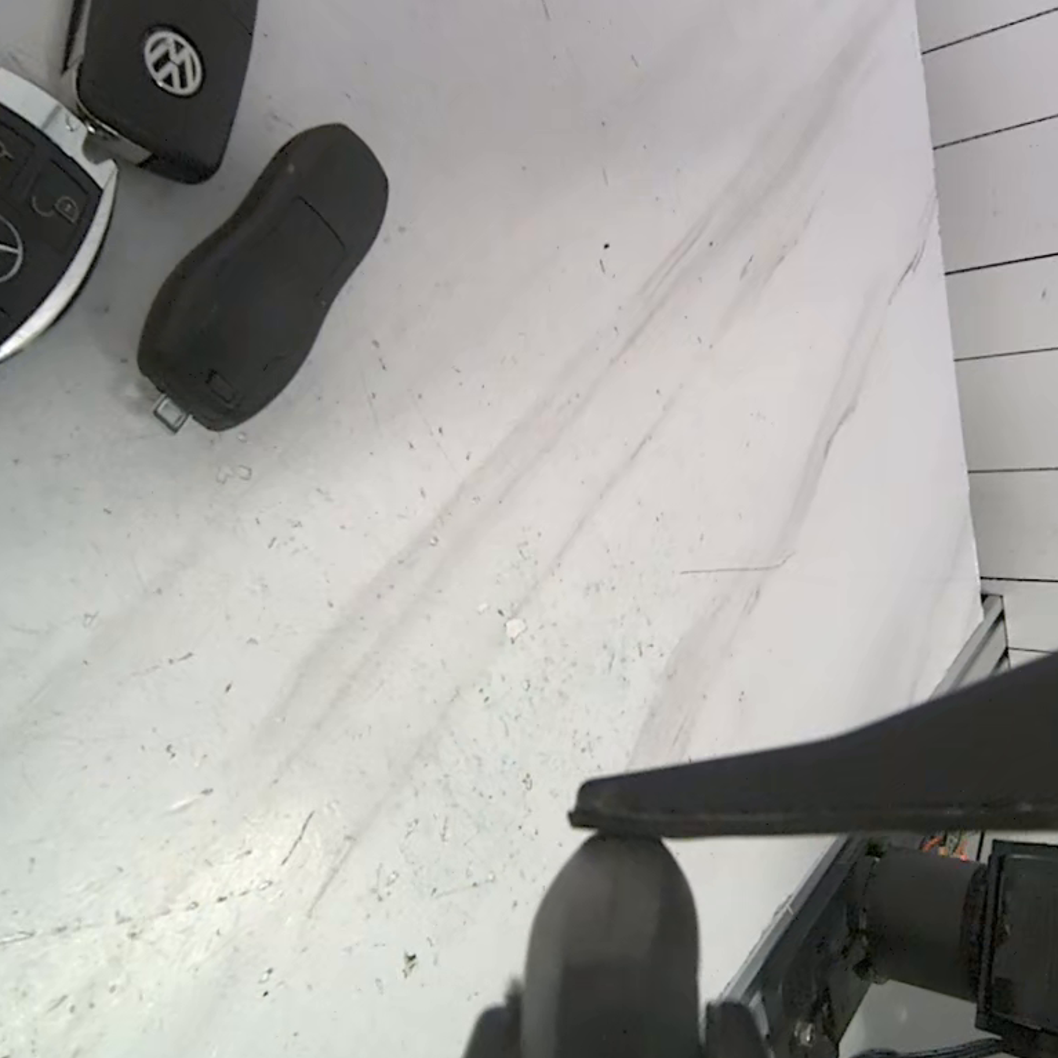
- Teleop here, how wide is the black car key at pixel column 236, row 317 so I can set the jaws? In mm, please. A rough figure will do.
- 38 millimetres
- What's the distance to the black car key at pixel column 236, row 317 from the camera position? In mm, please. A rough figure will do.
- 235 millimetres
